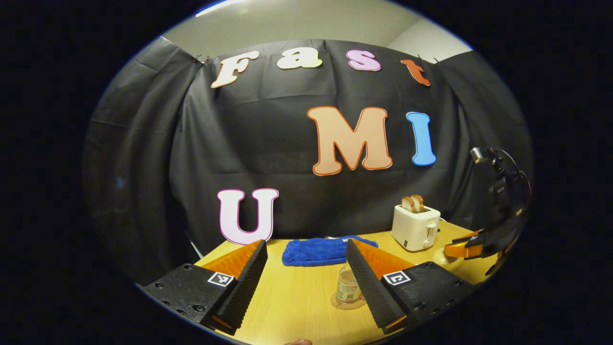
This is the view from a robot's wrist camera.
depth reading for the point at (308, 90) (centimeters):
59.1
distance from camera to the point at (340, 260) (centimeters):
41.5
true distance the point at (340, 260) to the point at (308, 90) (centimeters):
76.9
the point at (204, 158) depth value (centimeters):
60.9
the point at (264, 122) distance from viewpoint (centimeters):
59.4
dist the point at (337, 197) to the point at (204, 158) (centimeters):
64.4
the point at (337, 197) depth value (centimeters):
60.9
